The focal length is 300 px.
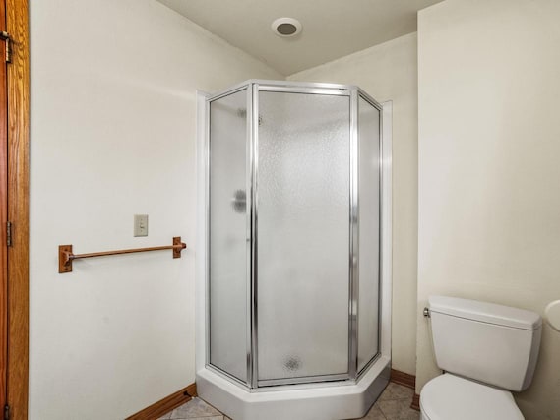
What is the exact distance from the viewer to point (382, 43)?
7.01 feet

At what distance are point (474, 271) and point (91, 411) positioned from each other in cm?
207

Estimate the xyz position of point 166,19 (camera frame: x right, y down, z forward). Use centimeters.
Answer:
(-67, -113, 181)

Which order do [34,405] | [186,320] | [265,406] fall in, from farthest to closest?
[186,320] > [265,406] > [34,405]

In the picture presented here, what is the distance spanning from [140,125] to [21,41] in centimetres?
55

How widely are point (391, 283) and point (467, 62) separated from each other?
56.8 inches

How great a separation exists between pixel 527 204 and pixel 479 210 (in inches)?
7.9

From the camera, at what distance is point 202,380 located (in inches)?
74.5

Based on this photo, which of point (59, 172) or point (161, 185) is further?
point (161, 185)

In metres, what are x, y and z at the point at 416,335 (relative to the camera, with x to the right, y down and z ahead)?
(0.87, 0.80, 1.89)

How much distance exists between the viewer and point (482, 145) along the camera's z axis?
5.07 ft

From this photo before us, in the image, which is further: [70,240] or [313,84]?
[313,84]

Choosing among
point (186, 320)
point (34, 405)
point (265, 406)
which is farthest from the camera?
point (186, 320)

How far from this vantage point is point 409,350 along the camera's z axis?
2044 millimetres

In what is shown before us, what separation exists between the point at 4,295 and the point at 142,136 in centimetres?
94

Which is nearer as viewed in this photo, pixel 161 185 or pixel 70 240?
pixel 70 240

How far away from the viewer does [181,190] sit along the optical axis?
6.16 feet

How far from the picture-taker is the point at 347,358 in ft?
5.73

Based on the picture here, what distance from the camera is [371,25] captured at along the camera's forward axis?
6.29 ft

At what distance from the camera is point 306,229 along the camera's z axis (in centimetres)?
173

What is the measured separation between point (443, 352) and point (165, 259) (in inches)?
62.6

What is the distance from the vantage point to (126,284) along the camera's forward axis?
5.35 ft

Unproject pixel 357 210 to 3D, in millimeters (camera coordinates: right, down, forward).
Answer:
(456, 6, 1745)
